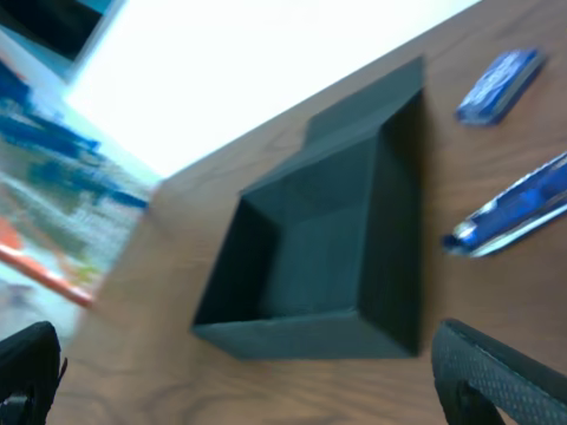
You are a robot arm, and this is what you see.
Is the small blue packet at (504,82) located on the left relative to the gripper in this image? no
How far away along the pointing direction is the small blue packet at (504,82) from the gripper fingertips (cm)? 30.0 cm
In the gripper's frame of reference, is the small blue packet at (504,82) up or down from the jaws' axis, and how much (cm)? up by 3.4 cm
